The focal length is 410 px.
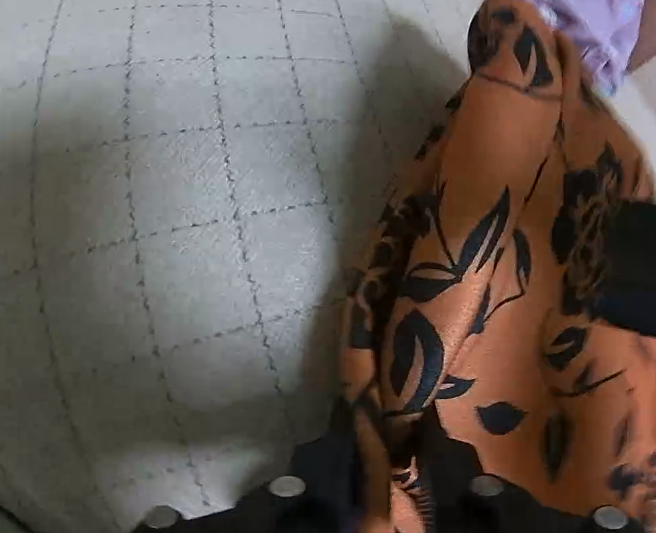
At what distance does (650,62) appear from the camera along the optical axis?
430mm

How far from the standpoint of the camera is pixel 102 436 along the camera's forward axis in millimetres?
120

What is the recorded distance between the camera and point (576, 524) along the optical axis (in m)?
0.058

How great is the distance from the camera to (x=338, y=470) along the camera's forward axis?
84 millimetres

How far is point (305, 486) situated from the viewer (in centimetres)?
7.8
